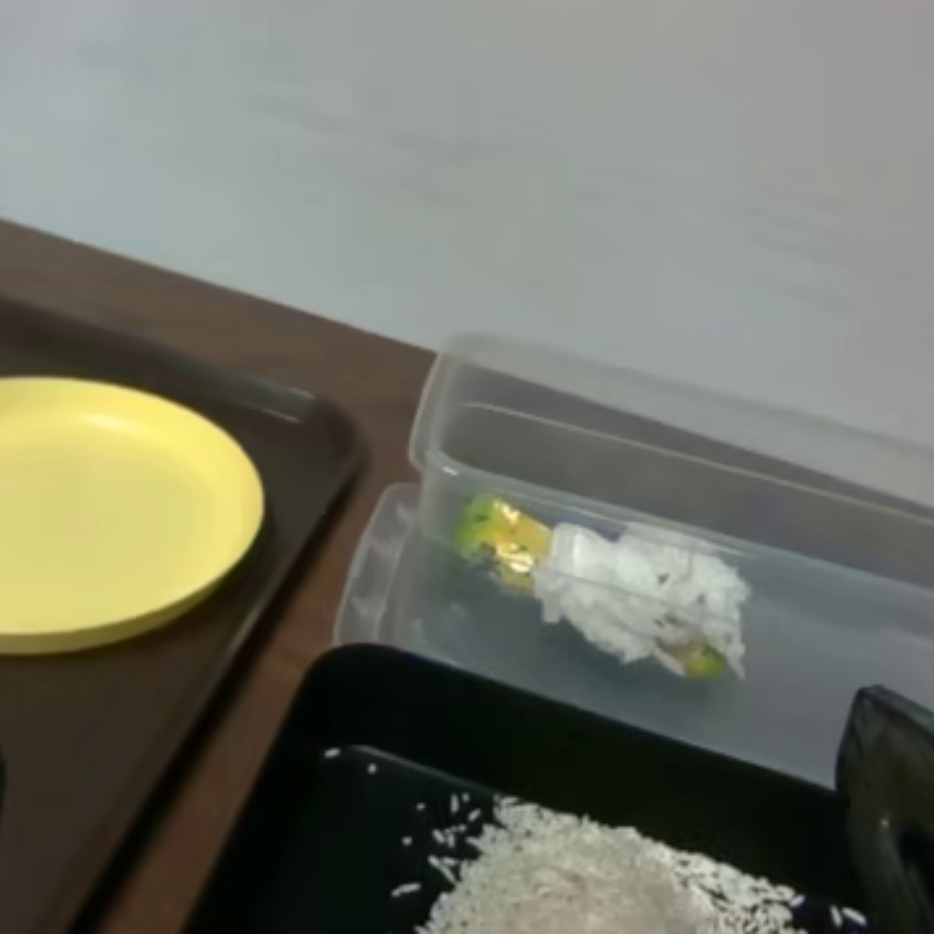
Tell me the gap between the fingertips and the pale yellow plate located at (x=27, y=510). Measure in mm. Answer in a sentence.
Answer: I estimate 324 mm.
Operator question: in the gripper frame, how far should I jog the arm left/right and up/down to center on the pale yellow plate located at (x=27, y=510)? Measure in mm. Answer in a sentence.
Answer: It's 166 mm left and 105 mm down.
